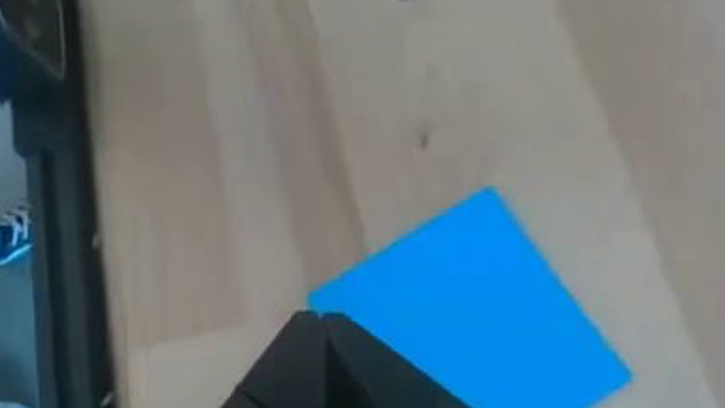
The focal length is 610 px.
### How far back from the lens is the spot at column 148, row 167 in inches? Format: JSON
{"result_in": 9.2}

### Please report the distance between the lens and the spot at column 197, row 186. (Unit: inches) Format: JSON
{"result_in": 9.1}

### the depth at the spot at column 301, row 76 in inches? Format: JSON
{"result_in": 9.7}

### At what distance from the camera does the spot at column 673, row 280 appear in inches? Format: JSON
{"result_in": 8.5}

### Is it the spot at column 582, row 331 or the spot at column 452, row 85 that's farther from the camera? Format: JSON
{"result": "spot at column 452, row 85"}

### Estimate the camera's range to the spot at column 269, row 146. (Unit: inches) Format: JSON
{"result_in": 9.3}

